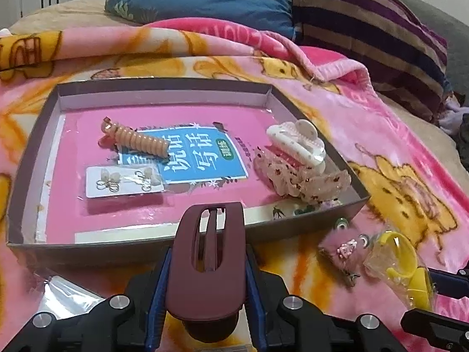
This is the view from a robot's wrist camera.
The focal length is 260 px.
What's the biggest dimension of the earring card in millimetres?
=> 66 mm
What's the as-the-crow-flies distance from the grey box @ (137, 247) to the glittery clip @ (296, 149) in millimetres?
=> 197 mm
